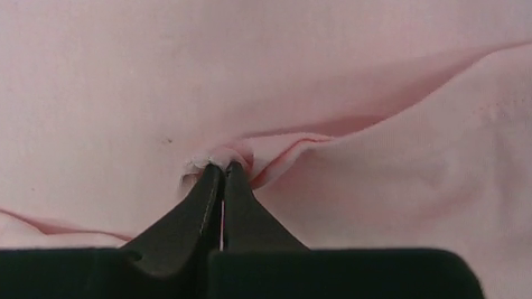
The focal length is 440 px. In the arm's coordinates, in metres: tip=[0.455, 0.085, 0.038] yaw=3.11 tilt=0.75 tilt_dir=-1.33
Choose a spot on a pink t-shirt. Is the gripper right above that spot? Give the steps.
Pink t-shirt: at (226, 151)
Going straight down, the gripper lands at: (237, 159)
Offset right in the picture ≈ -0.003 m
Offset up in the picture ≈ 0.003 m
Picture right, in the arm's axes = (cos(yaw), sin(yaw)) = (cos(3.11), sin(3.11)) = (-1.000, 0.032)
Picture up, in the arm's axes = (-sin(yaw), cos(yaw)) = (-0.032, -1.000)
Move = offset right × picture right + offset up × picture up = -0.003 × (-1.000, 0.032) + 0.003 × (-0.032, -1.000) = (0.003, -0.003) m
Target = tip + move = (0.455, 0.085) + (0.003, -0.003) = (0.458, 0.082) m
Length of the move = √(0.003² + (-0.003)²) = 0.004 m
Lined up (within 0.02 m)? 0.004 < 0.02, so yes
